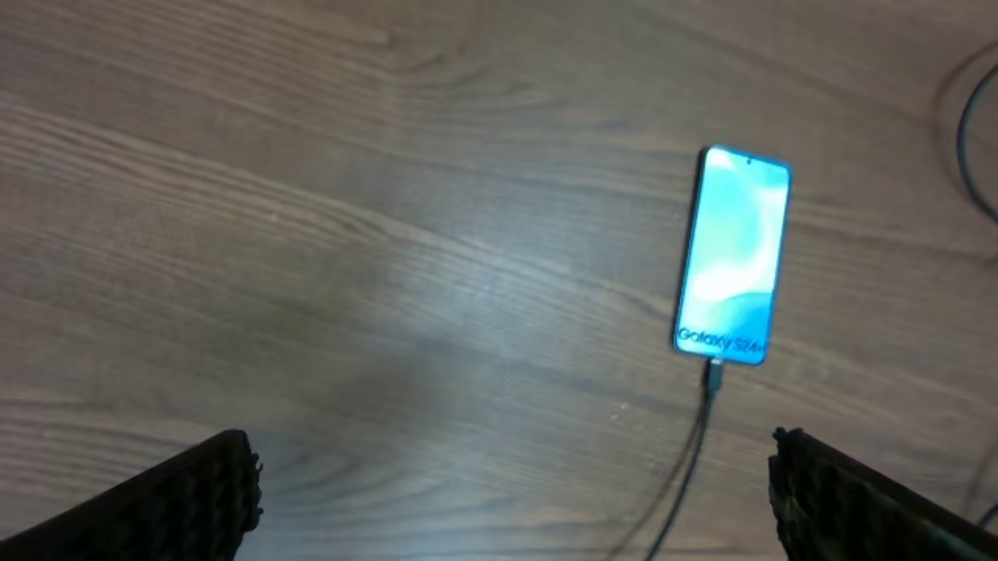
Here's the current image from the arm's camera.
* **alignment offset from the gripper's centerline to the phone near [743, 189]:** 184 mm to the right, 33 mm down
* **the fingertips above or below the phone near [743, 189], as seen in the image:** below
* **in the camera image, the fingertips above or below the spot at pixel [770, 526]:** above
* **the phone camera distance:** 382 mm
